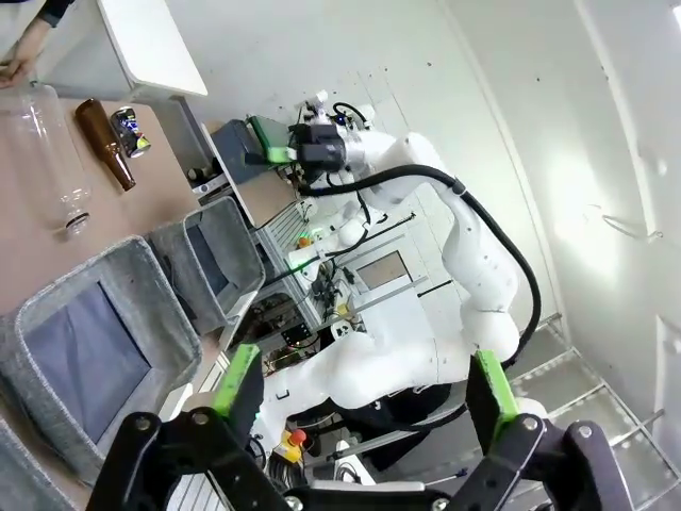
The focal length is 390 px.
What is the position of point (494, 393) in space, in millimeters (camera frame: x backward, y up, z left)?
(-108, -41, -48)

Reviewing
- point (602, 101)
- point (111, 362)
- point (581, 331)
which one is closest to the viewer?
point (111, 362)

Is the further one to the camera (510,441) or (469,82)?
(469,82)

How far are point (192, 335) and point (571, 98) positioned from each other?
254.3 centimetres

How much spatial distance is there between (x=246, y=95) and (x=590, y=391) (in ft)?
13.289

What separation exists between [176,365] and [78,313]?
0.588 feet

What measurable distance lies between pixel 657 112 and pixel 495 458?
2160 mm

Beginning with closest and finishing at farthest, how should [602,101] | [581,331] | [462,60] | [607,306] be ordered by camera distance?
1. [602,101]
2. [607,306]
3. [462,60]
4. [581,331]

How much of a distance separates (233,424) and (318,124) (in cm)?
66.1

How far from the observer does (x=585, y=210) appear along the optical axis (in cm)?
246.3

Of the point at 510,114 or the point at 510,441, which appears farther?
the point at 510,114

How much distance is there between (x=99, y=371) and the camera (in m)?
0.437

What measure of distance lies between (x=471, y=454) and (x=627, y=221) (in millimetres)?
2164

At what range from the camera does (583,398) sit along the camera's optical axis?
283.7cm

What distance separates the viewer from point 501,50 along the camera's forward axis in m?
2.475

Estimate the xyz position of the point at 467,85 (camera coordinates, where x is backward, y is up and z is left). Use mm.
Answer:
(-2999, 1527, -1105)

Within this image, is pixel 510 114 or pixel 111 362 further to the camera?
pixel 510 114

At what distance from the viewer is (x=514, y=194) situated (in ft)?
10.726

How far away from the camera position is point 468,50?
2.895m

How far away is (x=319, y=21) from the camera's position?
111.35 inches

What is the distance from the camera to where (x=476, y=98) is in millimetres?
3029

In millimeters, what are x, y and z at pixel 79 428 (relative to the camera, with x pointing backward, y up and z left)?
(-285, -160, 250)

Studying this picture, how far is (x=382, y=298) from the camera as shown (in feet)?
6.224
